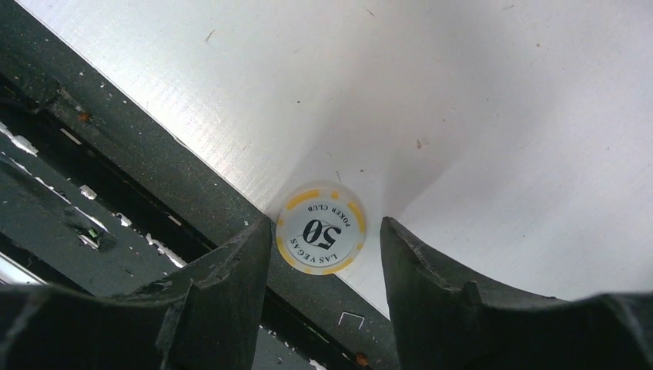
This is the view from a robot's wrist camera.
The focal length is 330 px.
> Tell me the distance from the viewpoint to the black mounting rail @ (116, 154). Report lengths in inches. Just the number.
6.1
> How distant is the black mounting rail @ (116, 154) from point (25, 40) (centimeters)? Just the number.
5.7
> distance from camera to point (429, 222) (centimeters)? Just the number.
15.3
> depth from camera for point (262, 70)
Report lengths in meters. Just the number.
0.132
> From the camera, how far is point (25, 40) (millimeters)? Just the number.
140
